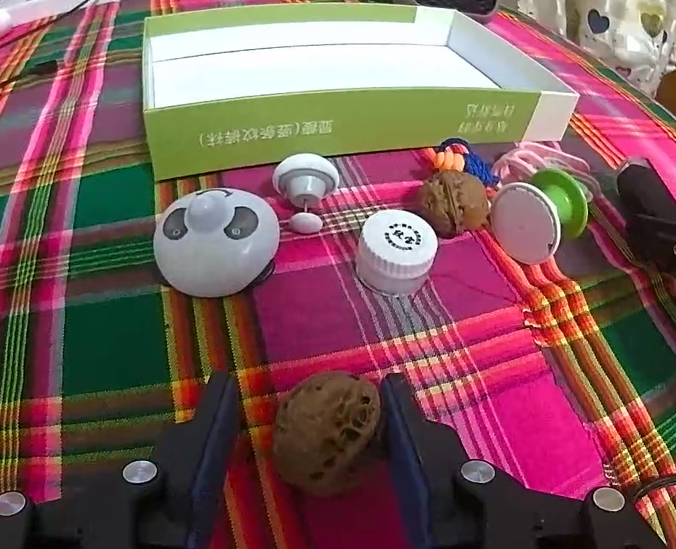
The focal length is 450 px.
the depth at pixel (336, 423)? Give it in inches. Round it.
4

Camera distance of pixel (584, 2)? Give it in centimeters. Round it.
64

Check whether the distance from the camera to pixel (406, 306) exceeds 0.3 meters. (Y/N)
N

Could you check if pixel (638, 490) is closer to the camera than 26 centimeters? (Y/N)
Y

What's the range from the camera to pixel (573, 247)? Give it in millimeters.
188

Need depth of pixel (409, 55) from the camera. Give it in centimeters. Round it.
31

